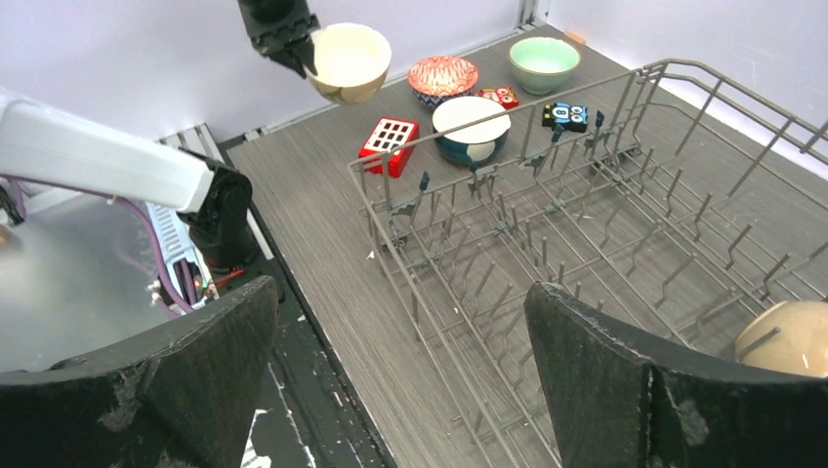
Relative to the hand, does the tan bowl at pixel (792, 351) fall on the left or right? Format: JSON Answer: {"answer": "right"}
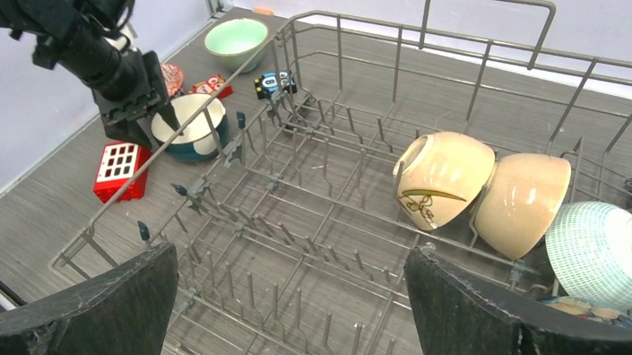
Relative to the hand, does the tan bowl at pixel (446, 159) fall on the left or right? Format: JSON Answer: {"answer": "right"}
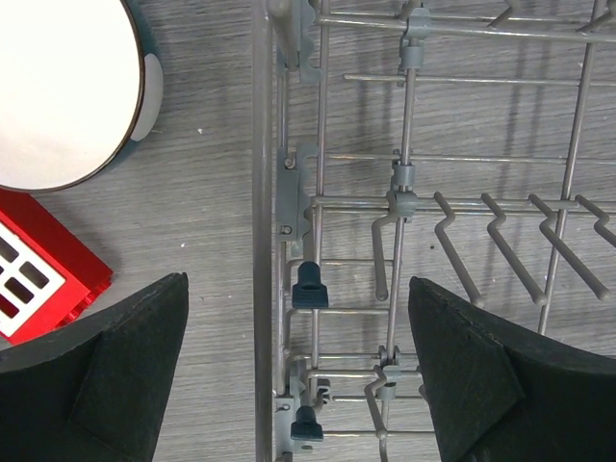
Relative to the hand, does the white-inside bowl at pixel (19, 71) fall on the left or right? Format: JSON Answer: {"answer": "left"}
